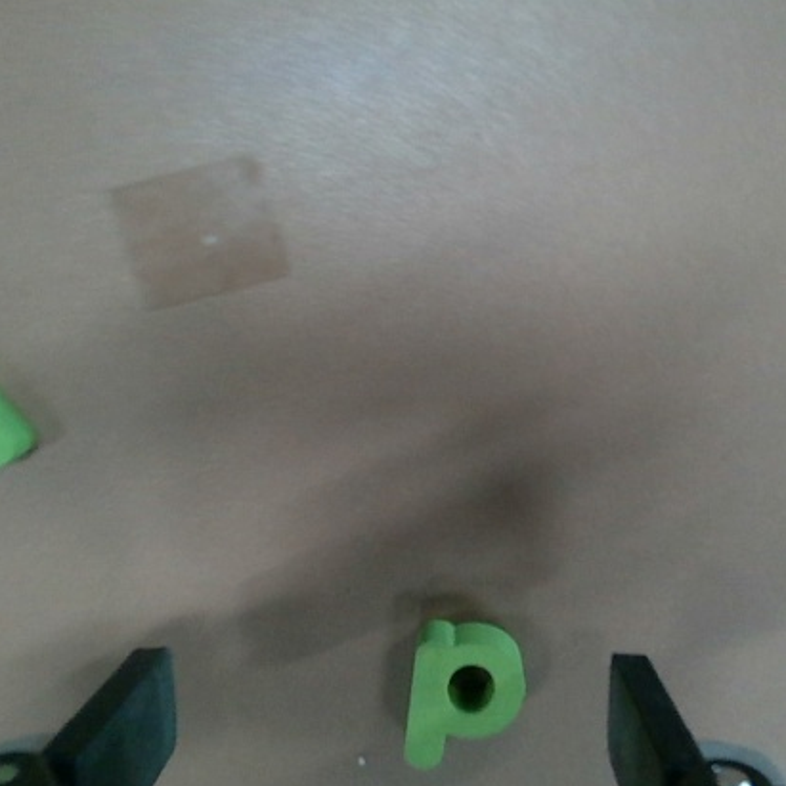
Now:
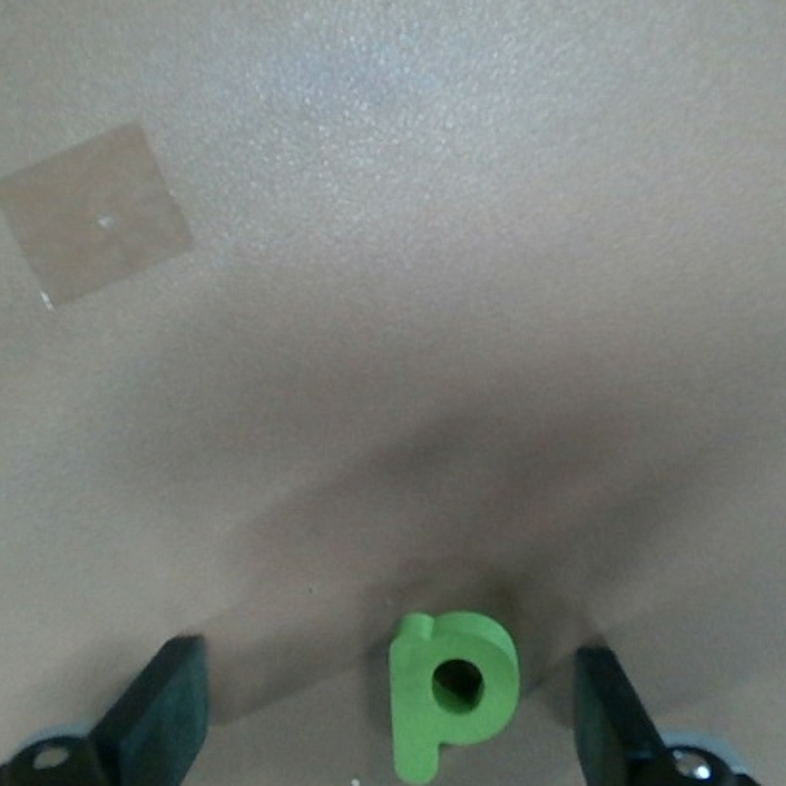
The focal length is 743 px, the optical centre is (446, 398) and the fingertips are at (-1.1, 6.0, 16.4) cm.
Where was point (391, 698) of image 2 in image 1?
[410, 696]
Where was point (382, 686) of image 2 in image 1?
[399, 680]
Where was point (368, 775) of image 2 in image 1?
[374, 755]
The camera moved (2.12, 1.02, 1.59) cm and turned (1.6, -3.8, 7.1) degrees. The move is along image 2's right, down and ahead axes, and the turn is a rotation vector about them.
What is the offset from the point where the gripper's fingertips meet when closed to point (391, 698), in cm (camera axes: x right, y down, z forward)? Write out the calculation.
Same point in image 1: (410, 696)
Lens distortion: small
Corrected for the turn = (410, 696) rotated by (-1.6, 3.8, -7.1) degrees = (498, 720)
Parallax in x = 498 − 391 = 107 px
Pixels from centre = 498 − 446 = 52 px
Depth = (focal length × move right − pixels from centre × move ahead) / parallax = (743 × 2.12 − 52 × 1.59) / 107 = (1575.16 − 82.68) / 107 = 1492.48 / 107 = 13.9 cm
Right of the camera = (x − centre x) × depth / focal length = (391 − 446) × 13.9 / 743 = -1.0 cm
Down from the camera = (y − centre y) × depth / focal length = (698 − 398) × 13.9 / 743 = 5.6 cm
Offset = (right, down, depth) − fingertips = (-1.0, 5.6, 13.9) − (-1.1, 6.0, 16.4) = (0.1, -0.4, -2.5) cm
If I closed now, would that point be between the fingertips? yes
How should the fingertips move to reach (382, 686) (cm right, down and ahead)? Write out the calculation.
Same point in image 1: (399, 680)
Lens distortion: small
Corrected for the turn = (399, 680) rotated by (-1.6, 3.8, -7.1) degrees = (485, 704)
Parallax in x = 485 − 382 = 103 px
Pixels from centre = 485 − 446 = 39 px
Depth = (focal length × move right − pixels from centre × move ahead) / parallax = (743 × 2.12 − 39 × 1.59) / 103 = (1575.16 − 62.01) / 103 = 1513.15 / 103 = 14.7 cm
Right of the camera = (x − centre x) × depth / focal length = (382 − 446) × 14.7 / 743 = -1.3 cm
Down from the camera = (y − centre y) × depth / focal length = (686 − 398) × 14.7 / 743 = 5.7 cm
Offset = (right, down, depth) − fingertips = (-1.3, 5.7, 14.7) − (-1.1, 6.0, 16.4) = (-0.2, -0.3, -1.7) cm
If I closed now, would that point be between the fingertips? yes
